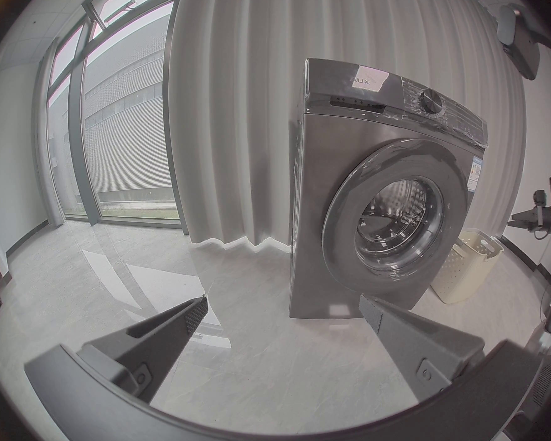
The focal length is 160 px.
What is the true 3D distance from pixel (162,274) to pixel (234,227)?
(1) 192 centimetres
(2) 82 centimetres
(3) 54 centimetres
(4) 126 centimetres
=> 3
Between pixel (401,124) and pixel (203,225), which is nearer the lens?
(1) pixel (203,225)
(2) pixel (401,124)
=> 2
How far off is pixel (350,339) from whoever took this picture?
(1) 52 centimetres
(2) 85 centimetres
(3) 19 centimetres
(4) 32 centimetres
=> 1
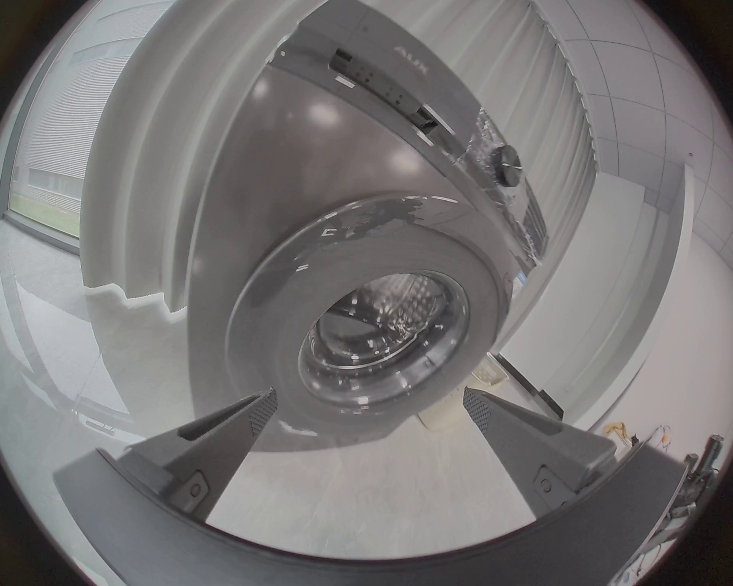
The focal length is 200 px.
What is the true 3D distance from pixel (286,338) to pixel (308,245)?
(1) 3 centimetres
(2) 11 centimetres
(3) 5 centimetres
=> 2
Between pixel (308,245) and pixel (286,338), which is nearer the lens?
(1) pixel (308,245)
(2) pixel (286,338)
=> 1
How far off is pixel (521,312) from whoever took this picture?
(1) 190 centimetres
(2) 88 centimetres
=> 1
